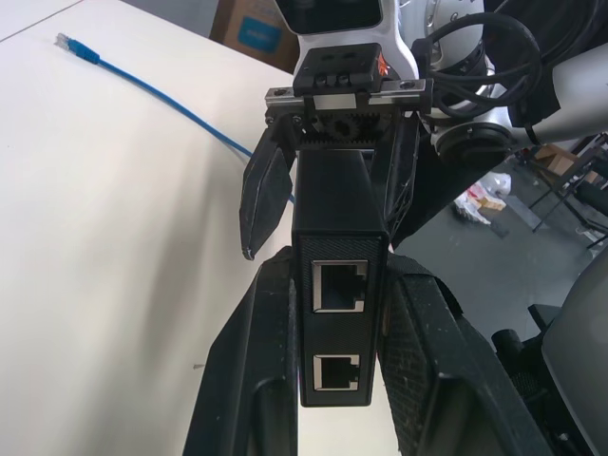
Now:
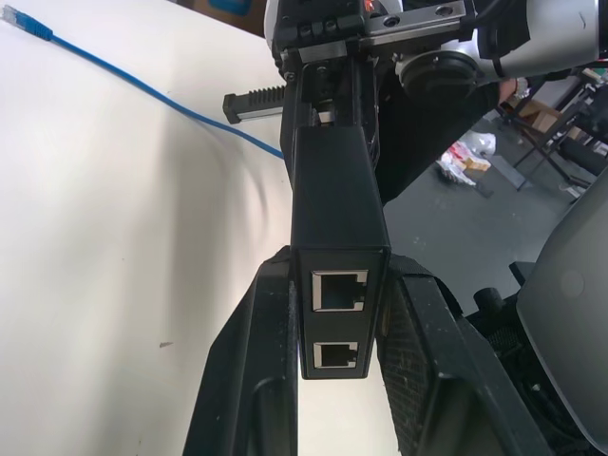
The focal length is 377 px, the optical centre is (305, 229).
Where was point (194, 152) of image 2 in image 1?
[225, 176]
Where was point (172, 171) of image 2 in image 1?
[204, 193]
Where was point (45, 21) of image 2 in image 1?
[94, 47]
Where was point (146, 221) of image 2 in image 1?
[178, 240]
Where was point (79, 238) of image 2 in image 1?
[113, 253]
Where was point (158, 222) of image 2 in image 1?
[189, 242]
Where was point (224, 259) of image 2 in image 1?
hidden
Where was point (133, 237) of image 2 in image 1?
[165, 254]
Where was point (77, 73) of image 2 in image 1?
[120, 96]
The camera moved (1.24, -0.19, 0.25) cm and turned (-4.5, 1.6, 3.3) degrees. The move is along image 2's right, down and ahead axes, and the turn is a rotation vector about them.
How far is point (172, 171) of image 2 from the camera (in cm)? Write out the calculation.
Same point in image 1: (204, 193)
Lens distortion: small
Corrected for the turn = (204, 193) rotated by (4.5, -1.6, -3.3) degrees = (189, 169)
Disparity in x = 189 − 172 = 17 px
Pixels from centre = 189 − 305 = -116 px
Depth = (focal length × move right − pixels from centre × move ahead) / disparity = (377 × 1.24 − (-116) × 0.25) / 17 = (467.48 − (-29)) / 17 = 496.48 / 17 = 29.2 cm
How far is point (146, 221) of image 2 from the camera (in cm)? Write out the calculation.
Same point in image 1: (178, 240)
Lens distortion: small
Corrected for the turn = (178, 240) rotated by (4.5, -1.6, -3.3) degrees = (166, 218)
Disparity in x = 166 − 146 = 20 px
Pixels from centre = 166 − 305 = -139 px
Depth = (focal length × move right − pixels from centre × move ahead) / disparity = (377 × 1.24 − (-139) × 0.25) / 20 = (467.48 − (-34.75)) / 20 = 502.23 / 20 = 25.1 cm
